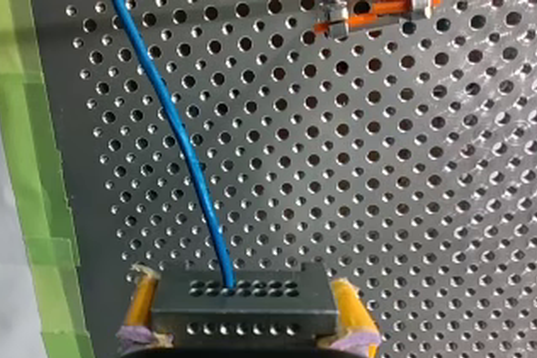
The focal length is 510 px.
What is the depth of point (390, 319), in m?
0.401
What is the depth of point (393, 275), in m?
0.384
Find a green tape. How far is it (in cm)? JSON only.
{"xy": [21, 128], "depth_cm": 37.0}
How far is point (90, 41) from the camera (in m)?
0.338
